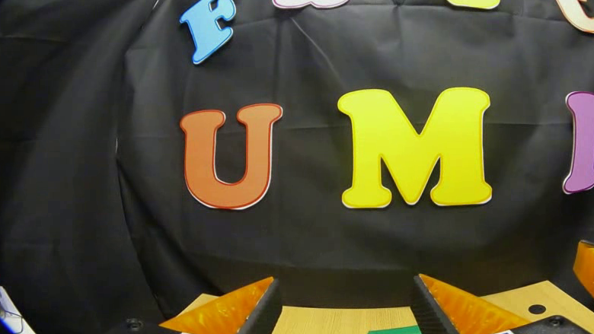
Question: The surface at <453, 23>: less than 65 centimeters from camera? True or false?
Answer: true

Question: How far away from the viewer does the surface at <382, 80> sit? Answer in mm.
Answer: Approximately 449 millimeters.

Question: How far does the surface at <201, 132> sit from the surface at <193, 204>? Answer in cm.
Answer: Around 20.3 centimeters.

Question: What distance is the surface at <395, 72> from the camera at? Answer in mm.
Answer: Maybe 439 millimeters.

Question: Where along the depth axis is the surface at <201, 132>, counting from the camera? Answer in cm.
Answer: About 57.8 centimeters.

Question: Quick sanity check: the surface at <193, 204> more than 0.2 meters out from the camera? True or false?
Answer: true

